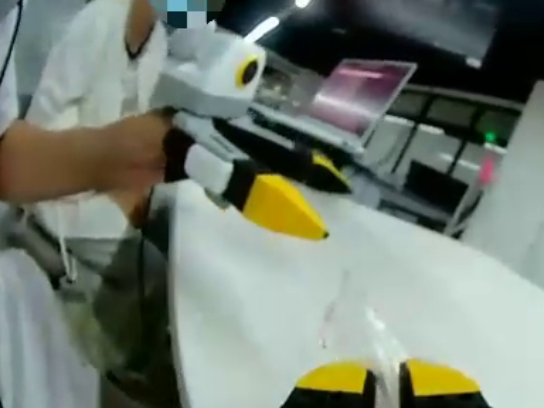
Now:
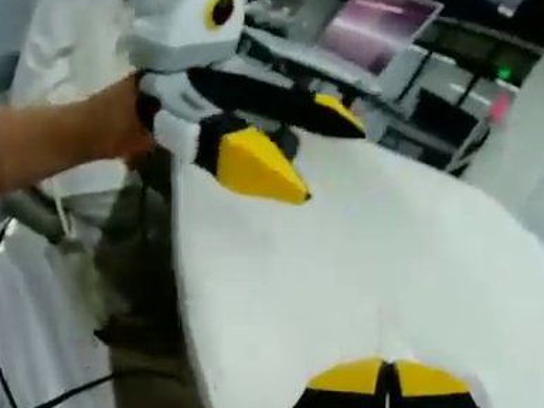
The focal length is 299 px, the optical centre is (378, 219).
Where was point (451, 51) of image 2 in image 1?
[435, 121]
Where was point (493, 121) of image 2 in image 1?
[484, 184]
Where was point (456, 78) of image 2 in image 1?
[445, 147]
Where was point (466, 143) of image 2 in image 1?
[460, 209]
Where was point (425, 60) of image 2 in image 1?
[413, 132]
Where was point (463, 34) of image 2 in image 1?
[445, 102]
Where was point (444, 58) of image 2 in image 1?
[430, 129]
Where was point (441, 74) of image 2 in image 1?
[429, 145]
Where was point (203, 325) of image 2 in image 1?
[185, 323]
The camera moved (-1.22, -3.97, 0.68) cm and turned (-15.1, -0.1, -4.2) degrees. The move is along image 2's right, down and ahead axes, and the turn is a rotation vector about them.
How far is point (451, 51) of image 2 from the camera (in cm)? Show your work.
Same point in image 1: (435, 121)
Lens distortion: too large to triangulate
Estimated depth ≈ 291.0 cm
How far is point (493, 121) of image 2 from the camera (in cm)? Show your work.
Same point in image 1: (484, 184)
Lens distortion: too large to triangulate
Estimated depth ≈ 217.5 cm
